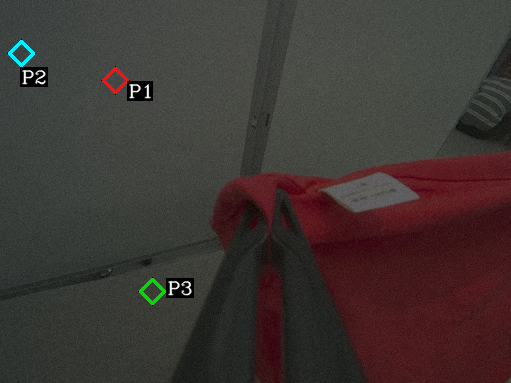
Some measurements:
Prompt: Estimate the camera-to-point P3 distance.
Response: about 15.9 inches

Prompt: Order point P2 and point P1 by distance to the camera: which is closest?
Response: point P2

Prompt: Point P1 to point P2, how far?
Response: about 4.4 inches

